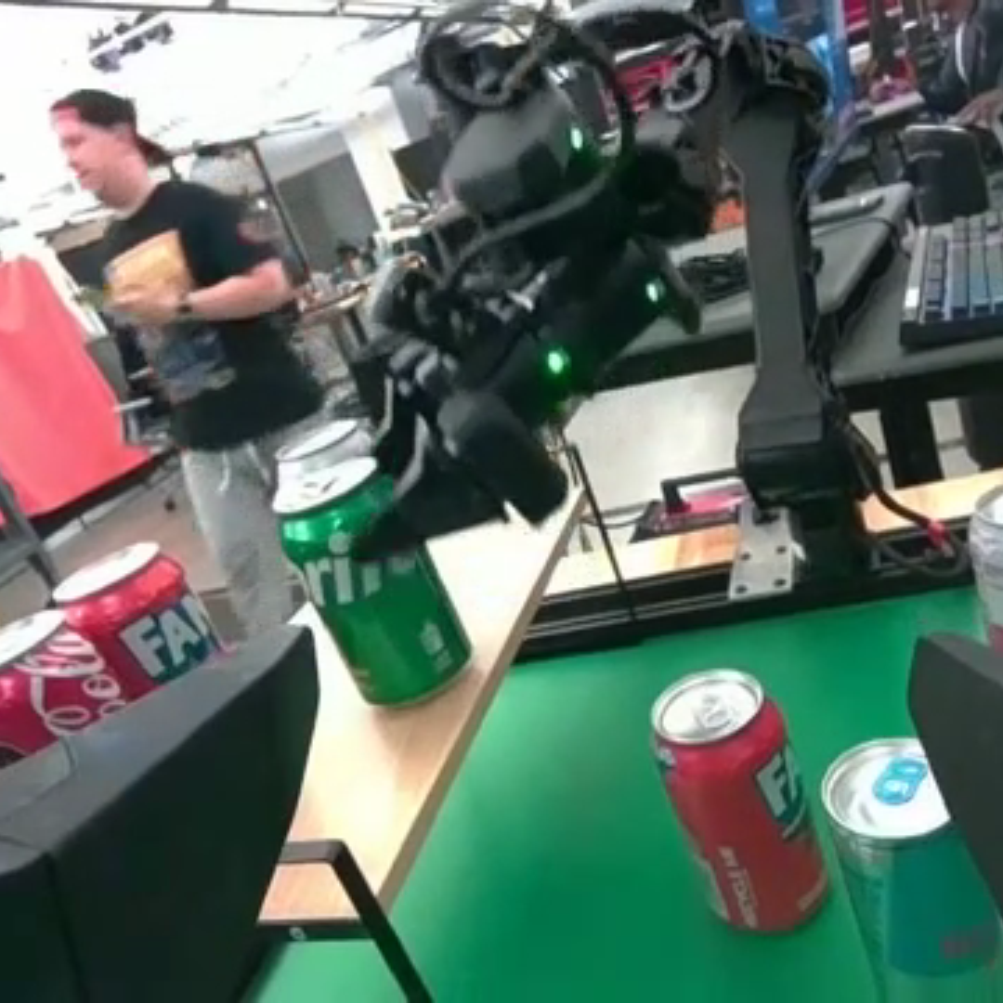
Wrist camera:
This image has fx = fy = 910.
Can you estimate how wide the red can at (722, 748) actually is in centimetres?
6.1

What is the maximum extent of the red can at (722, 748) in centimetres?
13.1

